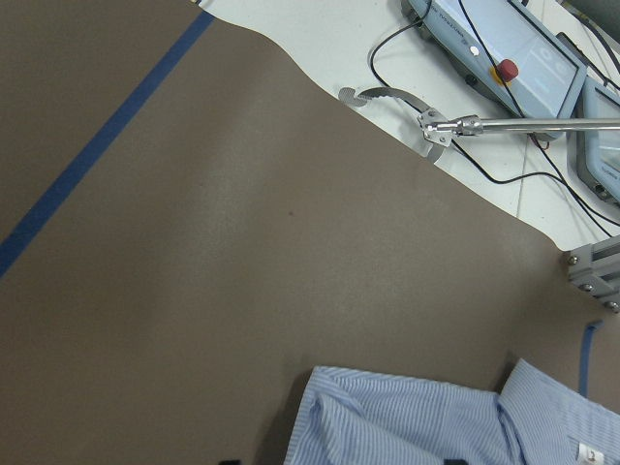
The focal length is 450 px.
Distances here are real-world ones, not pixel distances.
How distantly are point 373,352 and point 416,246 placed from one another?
0.300 feet

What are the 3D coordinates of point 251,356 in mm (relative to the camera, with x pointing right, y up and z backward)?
(-33, -68, -255)

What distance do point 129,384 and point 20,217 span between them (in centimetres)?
10.1

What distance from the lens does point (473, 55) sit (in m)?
0.60

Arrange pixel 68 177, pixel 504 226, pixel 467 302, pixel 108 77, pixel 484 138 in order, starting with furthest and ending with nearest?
pixel 484 138
pixel 504 226
pixel 467 302
pixel 108 77
pixel 68 177

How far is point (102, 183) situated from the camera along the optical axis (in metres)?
0.25

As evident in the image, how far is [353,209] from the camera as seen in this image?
1.067ft

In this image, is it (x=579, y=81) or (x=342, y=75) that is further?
(x=579, y=81)

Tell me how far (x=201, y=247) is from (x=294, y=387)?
0.322 feet

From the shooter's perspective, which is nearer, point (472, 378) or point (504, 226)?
point (472, 378)

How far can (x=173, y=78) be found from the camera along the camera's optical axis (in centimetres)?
30.0

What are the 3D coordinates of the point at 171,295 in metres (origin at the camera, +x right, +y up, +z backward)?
(-0.076, -0.033, -0.248)

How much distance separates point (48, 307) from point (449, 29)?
0.59 m

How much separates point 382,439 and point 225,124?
0.22 meters

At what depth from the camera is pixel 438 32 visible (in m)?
0.60

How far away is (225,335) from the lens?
253mm

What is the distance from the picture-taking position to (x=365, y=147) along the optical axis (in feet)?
1.16

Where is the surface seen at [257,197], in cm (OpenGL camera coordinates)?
(-3.5, 2.5, -29.5)

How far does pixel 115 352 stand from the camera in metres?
0.23

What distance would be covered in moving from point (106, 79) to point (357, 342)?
0.23 meters

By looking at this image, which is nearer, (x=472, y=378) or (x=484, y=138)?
(x=472, y=378)

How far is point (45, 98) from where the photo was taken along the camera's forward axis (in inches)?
10.14

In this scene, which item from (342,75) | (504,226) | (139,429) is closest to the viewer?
(139,429)
